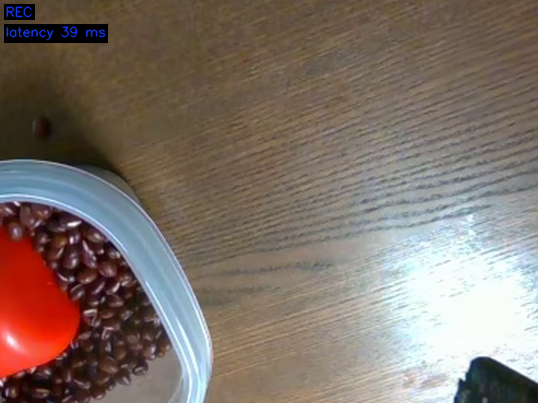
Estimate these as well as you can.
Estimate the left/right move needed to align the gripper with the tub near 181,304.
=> 1.6 cm to the left
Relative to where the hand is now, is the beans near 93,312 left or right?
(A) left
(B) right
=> (A)
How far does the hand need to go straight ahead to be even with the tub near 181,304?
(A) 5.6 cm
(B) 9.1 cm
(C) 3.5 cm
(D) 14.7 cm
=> (A)
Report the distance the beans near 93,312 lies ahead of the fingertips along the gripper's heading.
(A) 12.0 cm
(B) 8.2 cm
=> (B)
